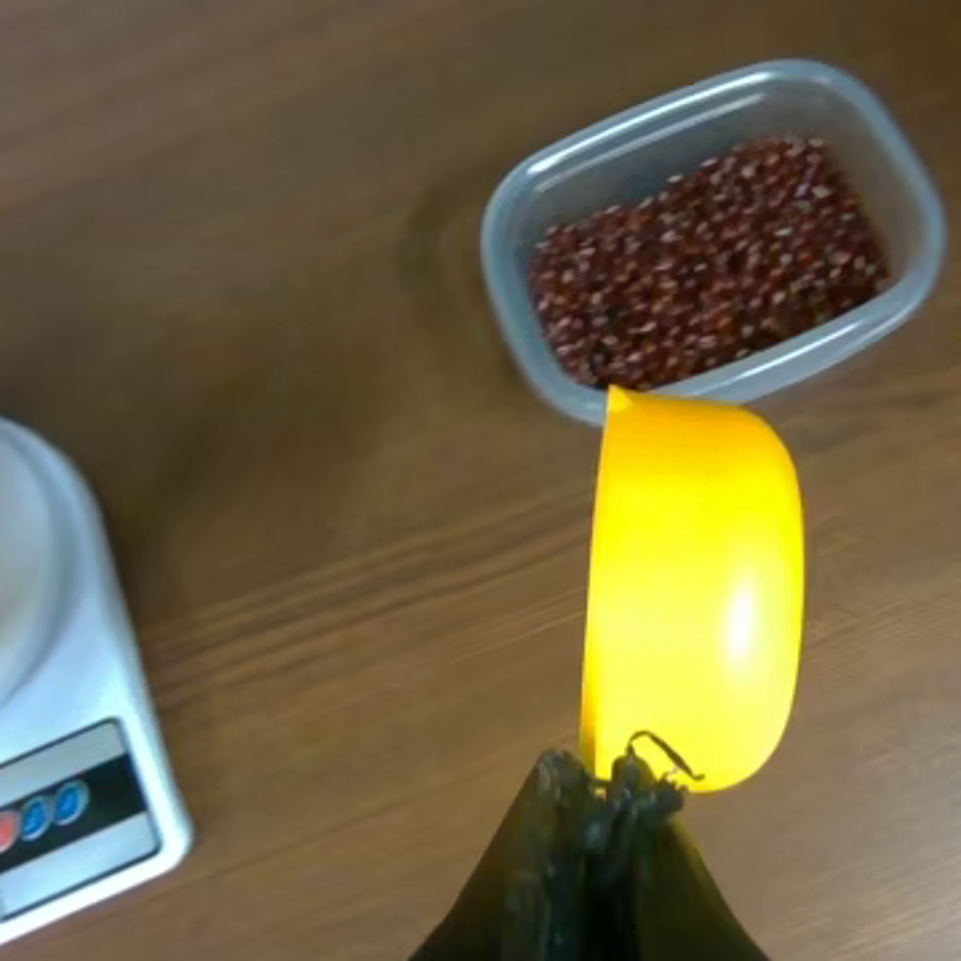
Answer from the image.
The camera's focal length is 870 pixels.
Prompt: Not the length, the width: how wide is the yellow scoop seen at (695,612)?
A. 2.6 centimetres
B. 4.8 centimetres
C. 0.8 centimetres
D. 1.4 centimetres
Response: A

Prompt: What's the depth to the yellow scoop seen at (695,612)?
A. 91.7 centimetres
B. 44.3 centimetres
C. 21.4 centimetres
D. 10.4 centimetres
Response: D

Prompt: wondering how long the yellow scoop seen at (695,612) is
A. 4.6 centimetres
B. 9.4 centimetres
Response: A

